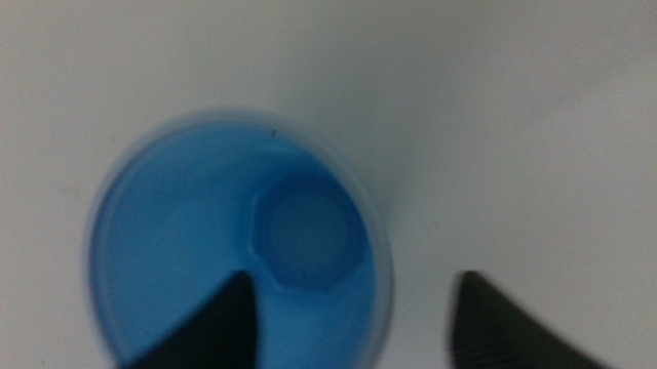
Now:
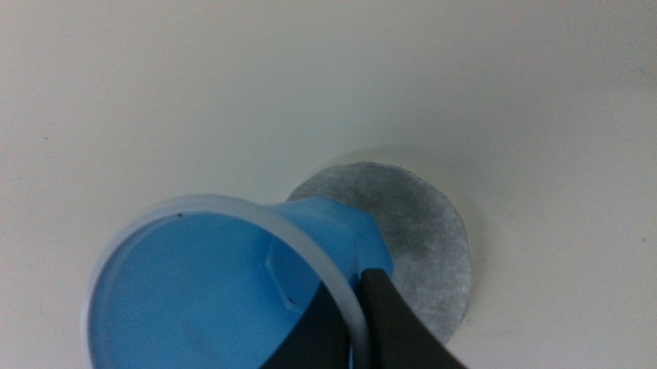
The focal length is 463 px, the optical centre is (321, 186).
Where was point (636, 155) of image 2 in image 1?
[16, 288]
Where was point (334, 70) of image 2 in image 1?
out of view
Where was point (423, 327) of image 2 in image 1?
on the gripper
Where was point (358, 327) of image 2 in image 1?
on the gripper
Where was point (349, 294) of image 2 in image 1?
on the gripper
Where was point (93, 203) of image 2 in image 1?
out of view
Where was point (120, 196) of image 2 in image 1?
out of view
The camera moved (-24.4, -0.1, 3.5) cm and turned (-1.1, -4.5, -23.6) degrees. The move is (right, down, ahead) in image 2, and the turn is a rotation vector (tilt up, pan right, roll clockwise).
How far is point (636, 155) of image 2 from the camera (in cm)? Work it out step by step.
In image 1: (16, 288)
Lens distortion: small
Without the rotation = (16, 288) rotated by (1.1, 4.5, 23.6) degrees = (53, 157)
Parallax in x = 53 - 636 = -583 px
Pixels from centre = 53 - 321 = -268 px
Depth = (focal length × move right - pixels from centre × move ahead) / parallax = (463 × (-24.4) - (-268) × 3.5) / (-583) = (-11297.2 - (-938)) / (-583) = -10359.2 / (-583) = 17.8 cm
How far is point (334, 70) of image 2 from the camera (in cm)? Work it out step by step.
In image 1: out of view, so can't triangulate
Estimated depth ≈ 21.5 cm
